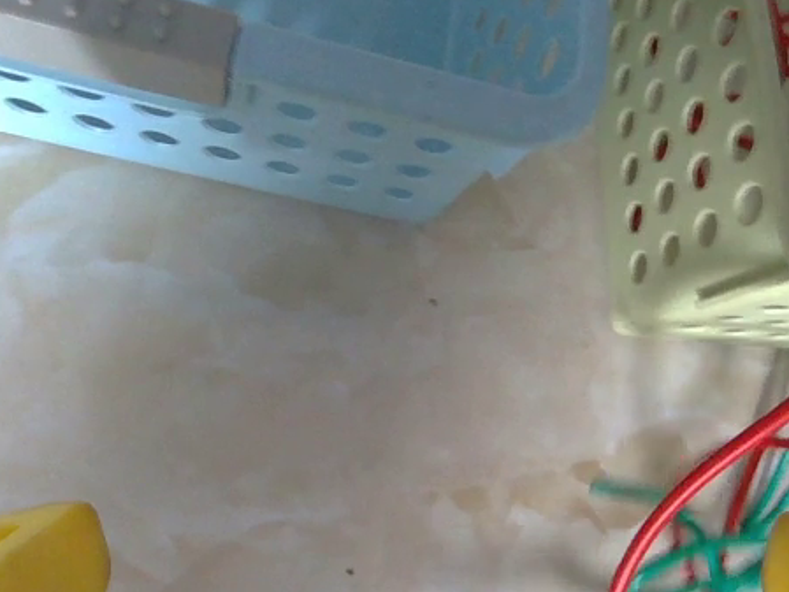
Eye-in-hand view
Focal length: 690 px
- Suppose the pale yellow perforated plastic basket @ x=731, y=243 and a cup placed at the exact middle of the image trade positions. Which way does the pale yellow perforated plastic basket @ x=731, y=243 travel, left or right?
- left
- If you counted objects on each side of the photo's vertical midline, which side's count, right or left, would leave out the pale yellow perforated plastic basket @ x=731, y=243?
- left
